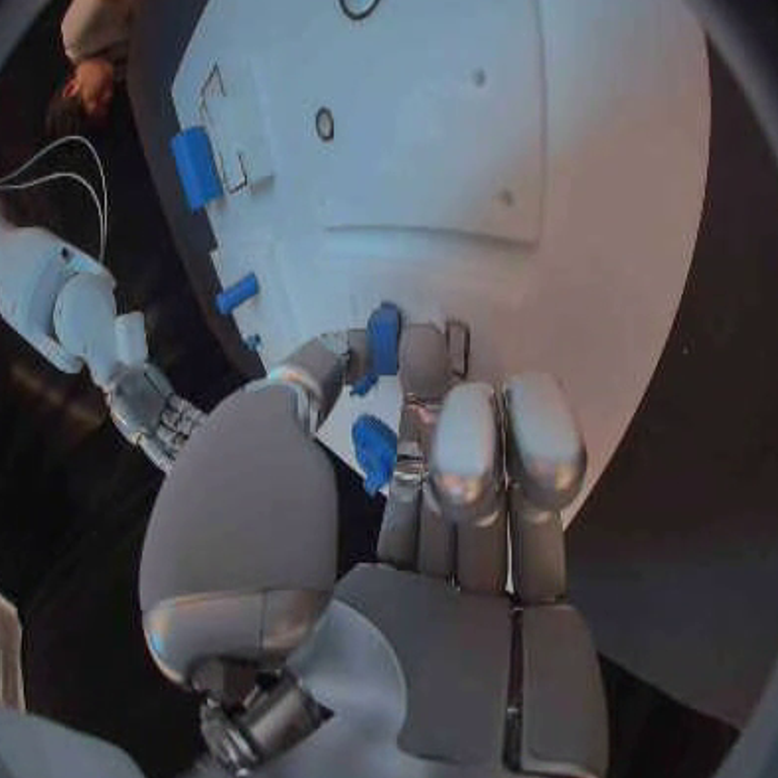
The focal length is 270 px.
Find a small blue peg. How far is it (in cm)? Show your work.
Pixel: (376, 455)
Endpoints: (374, 415), (374, 494)
Size in the image = 494 - 415 = 79 px
Real size ~ 6.5 cm
Distance = focal length * real size / size in the image = 270 * 6.5 / 79 = 22.2 cm
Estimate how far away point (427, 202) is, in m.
0.086
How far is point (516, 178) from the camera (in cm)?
6.2
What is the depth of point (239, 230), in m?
0.206
